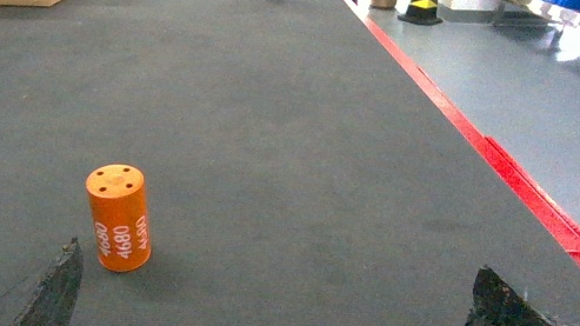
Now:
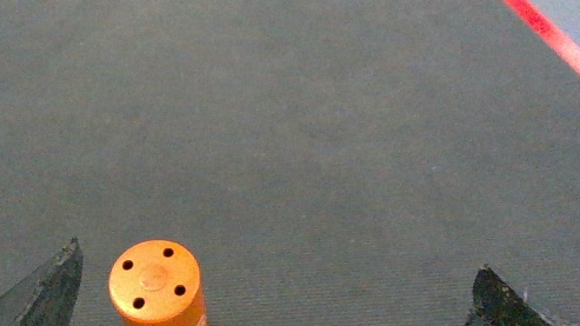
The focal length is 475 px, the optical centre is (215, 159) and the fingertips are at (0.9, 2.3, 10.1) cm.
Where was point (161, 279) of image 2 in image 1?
[119, 180]
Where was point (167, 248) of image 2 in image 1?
[126, 168]
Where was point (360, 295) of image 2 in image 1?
[261, 239]
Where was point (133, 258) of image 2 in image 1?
[104, 170]
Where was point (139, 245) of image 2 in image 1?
[109, 167]
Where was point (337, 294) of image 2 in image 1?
[245, 238]
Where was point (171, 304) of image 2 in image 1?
[123, 190]
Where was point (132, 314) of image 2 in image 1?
[97, 195]
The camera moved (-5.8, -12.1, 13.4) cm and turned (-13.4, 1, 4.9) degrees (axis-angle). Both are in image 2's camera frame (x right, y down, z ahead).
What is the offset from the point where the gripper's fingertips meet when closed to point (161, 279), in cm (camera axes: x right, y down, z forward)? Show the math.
Match in image 1: (119, 180)
Lens distortion: small
With the camera's turn undone = (119, 180) rotated by (13.4, -1, -4.9) degrees = (106, 77)
Disparity in y = 77 − 279 = -202 px
Pixels from centre = 77 − 159 = -82 px
Depth = (focal length × move down − pixels from centre × move ahead) ÷ disparity = (475 × (-12.1) − (-82) × 13.4) ÷ (-202) = (-5747.5 − (-1098.8)) ÷ (-202) = -4648.7 ÷ (-202) = 23.0 cm
Right of the camera = (x − centre x) × depth ÷ focal length = (161 − 215) × 23.0 ÷ 475 = -2.6 cm
Down from the camera = (y − centre y) × depth ÷ focal length = (279 − 159) × 23.0 ÷ 475 = 5.8 cm
Offset = (right, down, depth) − fingertips = (-2.6, 5.8, 23.0) − (0.9, 2.3, 10.1) = (-3.5, 3.5, 12.9) cm
Would closing now pinch that exact spot? no
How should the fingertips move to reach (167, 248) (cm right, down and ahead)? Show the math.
Match in image 1: (126, 168)
Lens distortion: small
With the camera's turn undone = (126, 168) rotated by (13.4, -1, -4.9) degrees = (112, 64)
Disparity in y = 64 − 248 = -184 px
Pixels from centre = 64 − 159 = -95 px
Depth = (focal length × move down − pixels from centre × move ahead) ÷ disparity = (475 × (-12.1) − (-95) × 13.4) ÷ (-184) = (-5747.5 − (-1273)) ÷ (-184) = -4474.5 ÷ (-184) = 24.3 cm
Right of the camera = (x − centre x) × depth ÷ focal length = (167 − 215) × 24.3 ÷ 475 = -2.5 cm
Down from the camera = (y − centre y) × depth ÷ focal length = (248 − 159) × 24.3 ÷ 475 = 4.6 cm
Offset = (right, down, depth) − fingertips = (-2.5, 4.6, 24.3) − (0.9, 2.3, 10.1) = (-3.4, 2.3, 14.2) cm
Would closing now pinch that exact spot? no
